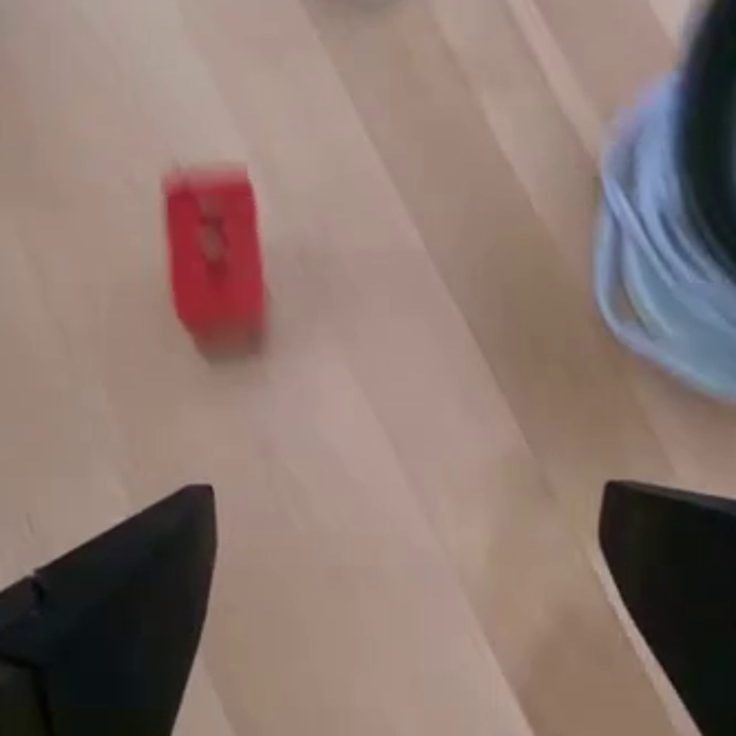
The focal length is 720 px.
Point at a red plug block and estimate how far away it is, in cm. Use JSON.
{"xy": [213, 239], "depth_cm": 21.4}
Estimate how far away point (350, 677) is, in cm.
24.9
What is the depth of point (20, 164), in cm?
27.2
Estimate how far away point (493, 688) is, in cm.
25.3
